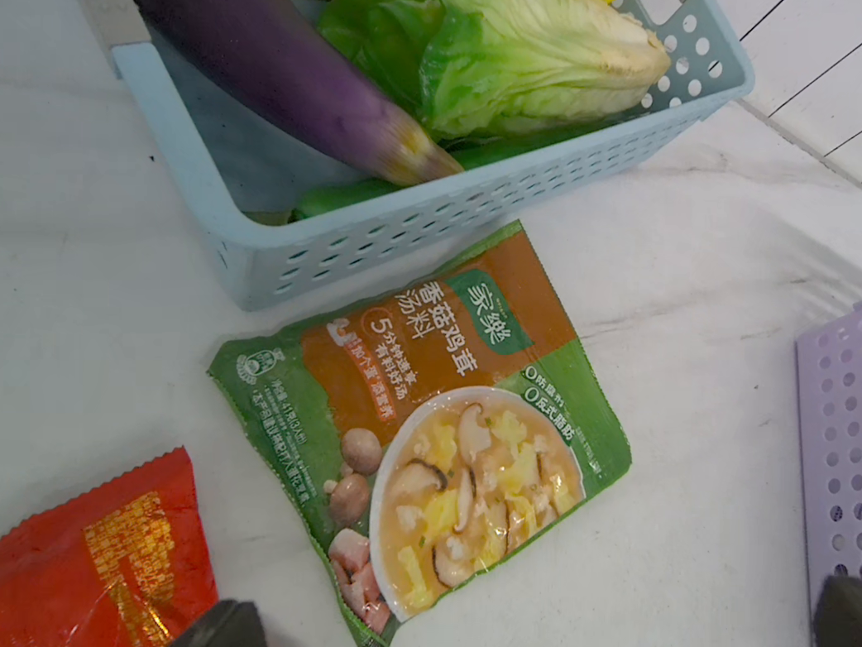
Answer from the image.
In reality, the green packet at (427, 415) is 6 inches wide.
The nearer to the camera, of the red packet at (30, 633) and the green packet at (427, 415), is the red packet.
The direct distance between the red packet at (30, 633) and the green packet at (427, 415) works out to 5 inches.
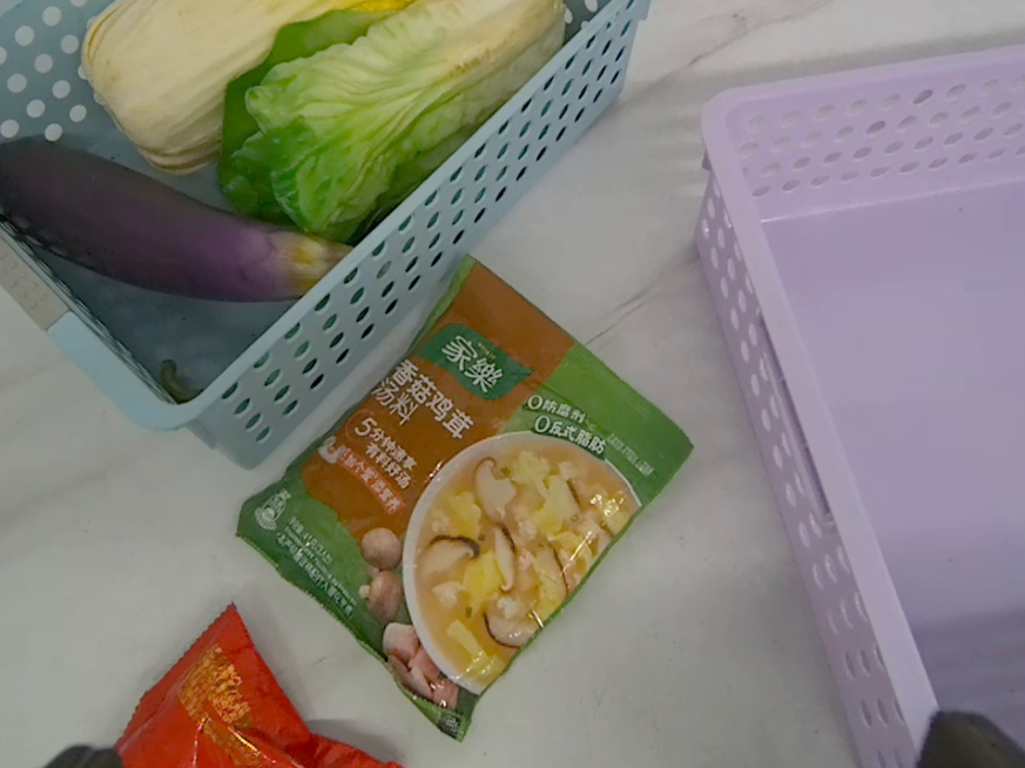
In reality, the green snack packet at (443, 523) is 6 inches wide.
